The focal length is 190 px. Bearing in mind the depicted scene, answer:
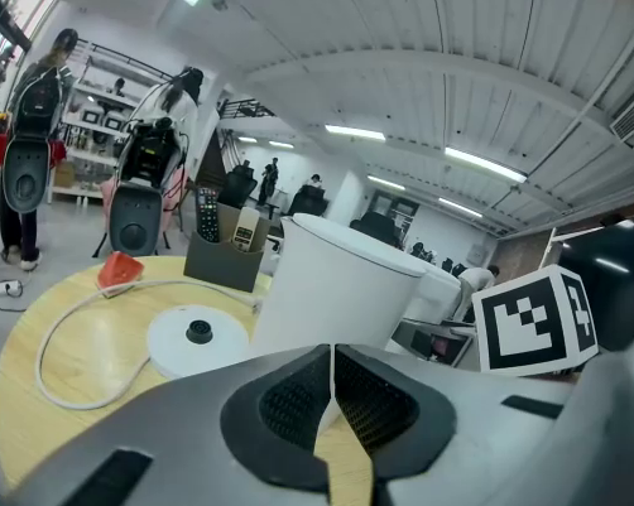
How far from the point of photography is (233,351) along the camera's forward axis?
238 millimetres

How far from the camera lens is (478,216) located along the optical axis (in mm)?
3955

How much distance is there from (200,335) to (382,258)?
0.248m

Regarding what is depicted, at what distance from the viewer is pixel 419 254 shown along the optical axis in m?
4.118

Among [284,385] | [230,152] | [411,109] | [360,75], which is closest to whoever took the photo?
[284,385]

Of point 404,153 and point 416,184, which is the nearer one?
point 404,153

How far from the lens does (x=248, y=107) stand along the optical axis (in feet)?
15.192

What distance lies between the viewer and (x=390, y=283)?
0.427 feet

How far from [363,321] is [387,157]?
5.024 metres

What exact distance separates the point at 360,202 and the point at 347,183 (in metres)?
0.617

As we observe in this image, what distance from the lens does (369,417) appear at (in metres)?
0.072

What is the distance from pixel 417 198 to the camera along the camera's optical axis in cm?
463.3

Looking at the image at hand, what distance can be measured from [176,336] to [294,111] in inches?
192.58

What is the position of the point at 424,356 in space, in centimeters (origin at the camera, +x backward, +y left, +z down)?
(-15.6, -10.3, 10.1)

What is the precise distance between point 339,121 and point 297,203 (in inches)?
97.46

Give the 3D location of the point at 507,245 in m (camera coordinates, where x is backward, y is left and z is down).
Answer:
(-3.900, -5.256, -0.209)

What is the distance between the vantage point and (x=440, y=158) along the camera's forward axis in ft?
9.454

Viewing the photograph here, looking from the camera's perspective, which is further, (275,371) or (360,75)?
(360,75)

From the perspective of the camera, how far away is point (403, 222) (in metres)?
4.775

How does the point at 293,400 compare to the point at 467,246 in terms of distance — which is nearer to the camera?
the point at 293,400

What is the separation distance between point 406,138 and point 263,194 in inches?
135.93

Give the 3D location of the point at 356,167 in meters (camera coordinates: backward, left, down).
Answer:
(-4.836, -1.055, -2.332)

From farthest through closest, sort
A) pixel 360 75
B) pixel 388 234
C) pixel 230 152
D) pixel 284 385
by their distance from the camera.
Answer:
1. pixel 230 152
2. pixel 360 75
3. pixel 388 234
4. pixel 284 385
